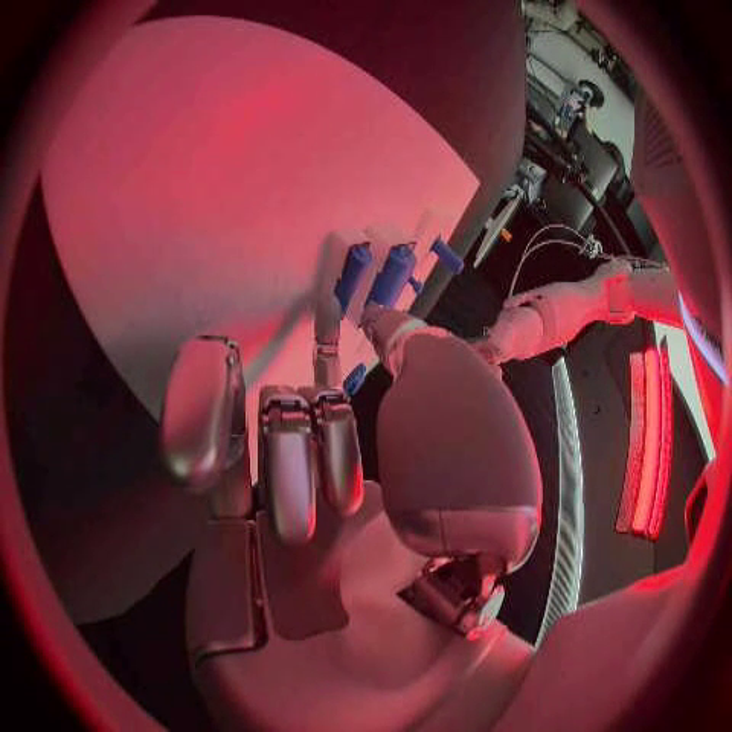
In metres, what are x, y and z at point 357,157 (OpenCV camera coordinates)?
(-0.001, -0.081, 0.079)

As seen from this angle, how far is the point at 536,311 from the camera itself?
0.339 metres

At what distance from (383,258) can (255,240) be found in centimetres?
8.3

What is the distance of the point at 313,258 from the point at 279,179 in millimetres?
45

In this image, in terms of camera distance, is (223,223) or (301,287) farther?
(301,287)

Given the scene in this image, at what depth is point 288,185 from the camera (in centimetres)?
6.6

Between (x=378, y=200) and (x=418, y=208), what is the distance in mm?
62

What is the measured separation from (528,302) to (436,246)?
12.21 inches

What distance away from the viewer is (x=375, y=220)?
0.123 metres

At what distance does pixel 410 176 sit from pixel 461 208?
180 millimetres

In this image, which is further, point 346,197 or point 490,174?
point 490,174

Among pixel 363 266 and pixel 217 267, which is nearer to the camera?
pixel 217 267

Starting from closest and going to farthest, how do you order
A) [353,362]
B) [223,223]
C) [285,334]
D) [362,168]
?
[223,223] < [362,168] < [285,334] < [353,362]

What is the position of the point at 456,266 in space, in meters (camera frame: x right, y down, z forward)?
(0.113, -0.093, 0.213)

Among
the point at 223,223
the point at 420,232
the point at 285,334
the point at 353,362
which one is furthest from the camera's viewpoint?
the point at 353,362

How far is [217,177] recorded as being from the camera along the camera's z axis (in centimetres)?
4.4

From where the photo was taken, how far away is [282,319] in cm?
11.8

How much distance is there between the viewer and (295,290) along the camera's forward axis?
110 millimetres

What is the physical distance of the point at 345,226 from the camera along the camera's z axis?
107 mm

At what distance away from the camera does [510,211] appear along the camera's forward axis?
1108mm

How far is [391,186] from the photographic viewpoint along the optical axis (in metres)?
0.111

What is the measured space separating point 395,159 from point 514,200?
1.676 metres

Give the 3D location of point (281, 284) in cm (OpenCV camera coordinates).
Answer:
(-4.1, -3.4, 9.9)
